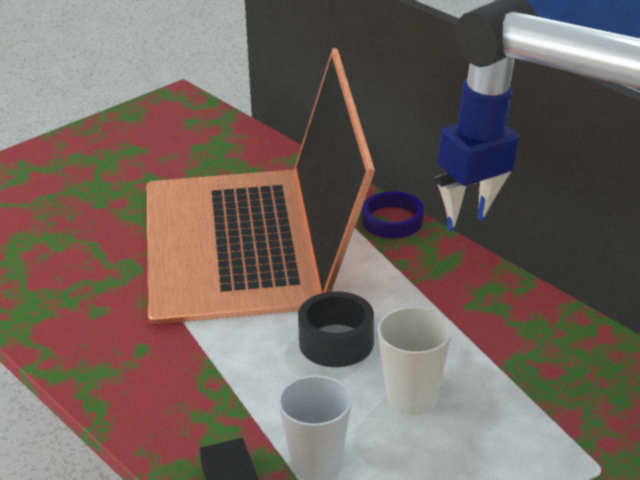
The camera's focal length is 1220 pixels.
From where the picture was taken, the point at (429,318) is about 1.48 meters away.
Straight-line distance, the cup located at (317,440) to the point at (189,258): 0.48 meters.
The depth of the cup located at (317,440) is 1.35 meters.
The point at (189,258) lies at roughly 1.75 meters from the camera.
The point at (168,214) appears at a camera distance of 1.84 meters.
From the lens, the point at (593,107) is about 1.73 meters away.
